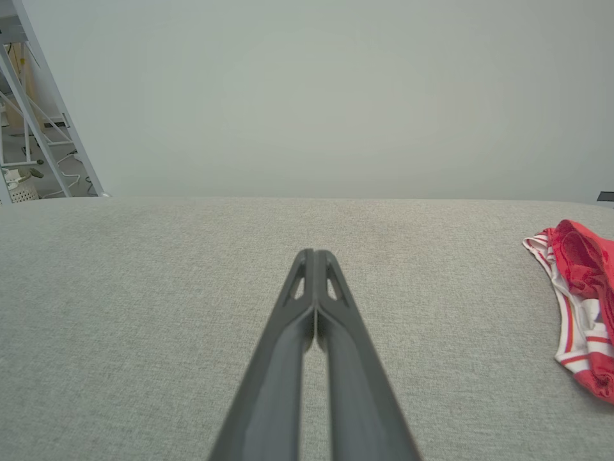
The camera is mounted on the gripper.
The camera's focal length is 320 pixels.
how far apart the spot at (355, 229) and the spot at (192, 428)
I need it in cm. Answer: Somewhere around 26.1 cm.
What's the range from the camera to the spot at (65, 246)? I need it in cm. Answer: Roughly 38.7 cm from the viewpoint.
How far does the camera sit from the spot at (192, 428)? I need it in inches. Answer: Maybe 7.8 in.
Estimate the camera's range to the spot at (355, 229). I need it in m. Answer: About 0.383 m.
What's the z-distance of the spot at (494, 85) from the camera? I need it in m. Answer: That's 0.527 m.
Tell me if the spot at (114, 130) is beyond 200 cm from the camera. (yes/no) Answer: No.
